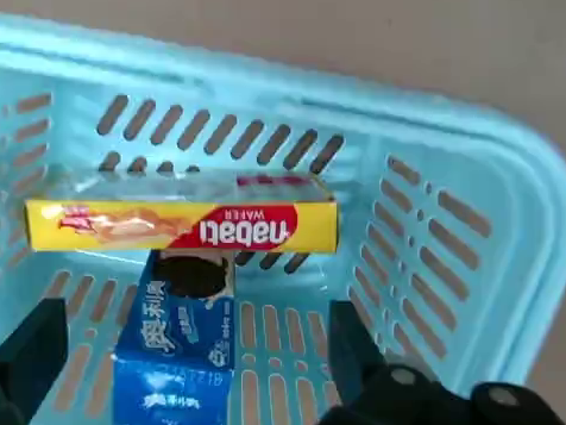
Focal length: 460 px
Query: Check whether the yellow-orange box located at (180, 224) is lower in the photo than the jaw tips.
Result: No.
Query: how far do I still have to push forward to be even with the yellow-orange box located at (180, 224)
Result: About 0.132 m.
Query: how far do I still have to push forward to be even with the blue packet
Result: About 0.076 m.
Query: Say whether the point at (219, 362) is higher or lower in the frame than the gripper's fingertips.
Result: Lower.
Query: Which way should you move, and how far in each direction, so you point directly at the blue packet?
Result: 0.021 m left, then 0.054 m down.
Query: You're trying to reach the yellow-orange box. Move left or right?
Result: Left.
